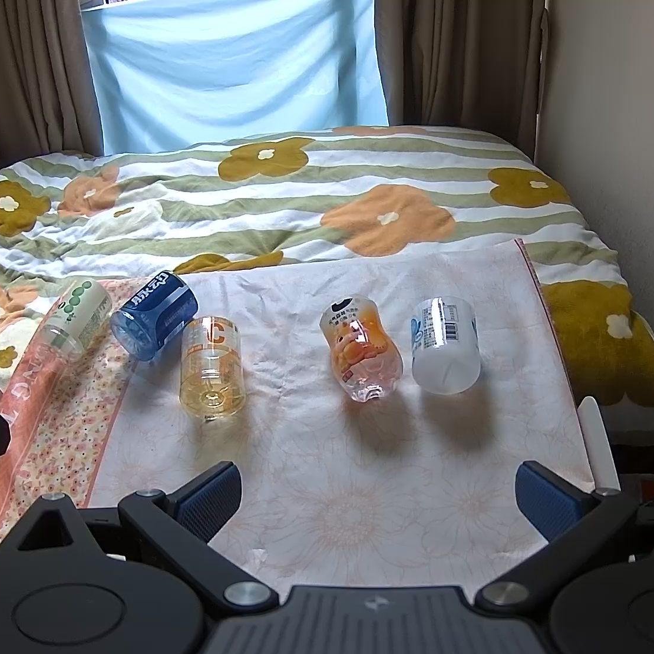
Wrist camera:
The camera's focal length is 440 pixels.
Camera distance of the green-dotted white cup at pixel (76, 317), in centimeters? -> 41.2 centimeters.
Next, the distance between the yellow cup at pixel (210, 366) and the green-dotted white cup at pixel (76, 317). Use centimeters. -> 21.0 centimeters.
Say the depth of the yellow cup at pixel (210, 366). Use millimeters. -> 359 millimeters.
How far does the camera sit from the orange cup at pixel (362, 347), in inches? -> 14.3 inches.
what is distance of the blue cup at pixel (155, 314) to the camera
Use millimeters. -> 410 millimeters.
